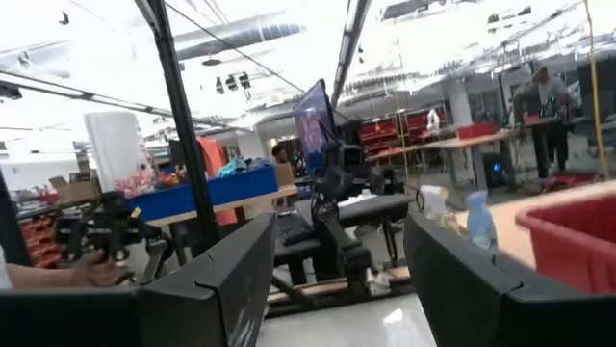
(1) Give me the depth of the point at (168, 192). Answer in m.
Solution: Roughly 2.176 meters from the viewpoint.
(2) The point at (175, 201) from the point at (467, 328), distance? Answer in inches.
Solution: 92.0 inches or so.
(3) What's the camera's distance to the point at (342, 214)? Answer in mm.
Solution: Roughly 1277 millimeters.
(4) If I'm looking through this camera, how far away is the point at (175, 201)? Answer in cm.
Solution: Looks like 218.6 centimeters.
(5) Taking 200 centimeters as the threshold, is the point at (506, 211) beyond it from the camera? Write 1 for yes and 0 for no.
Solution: 0
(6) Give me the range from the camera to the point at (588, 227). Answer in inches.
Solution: The depth is 22.2 inches.
